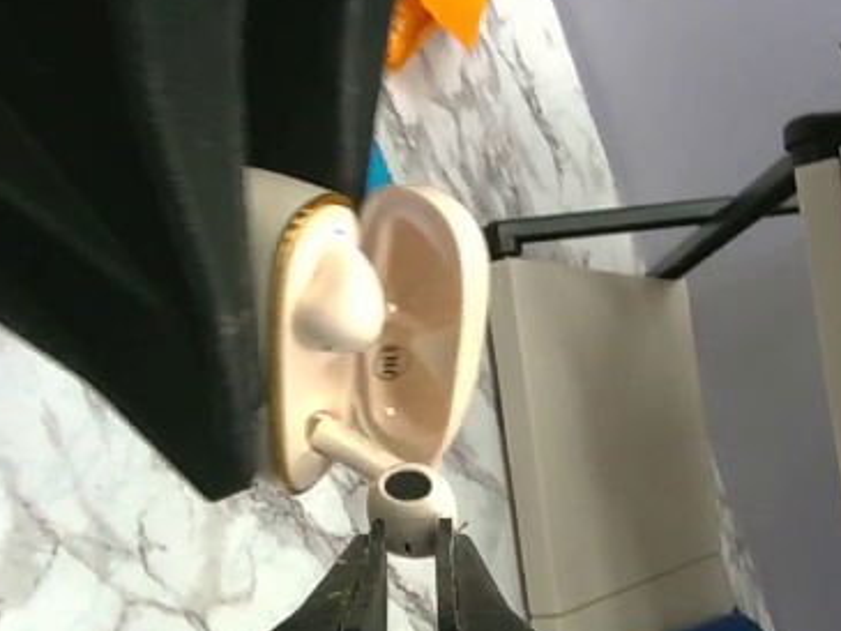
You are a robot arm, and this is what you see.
My fingers vs the earbud near <342, 300>: how far apart, left to right? No need to be exact.
Answer:
left by 1 centimeter
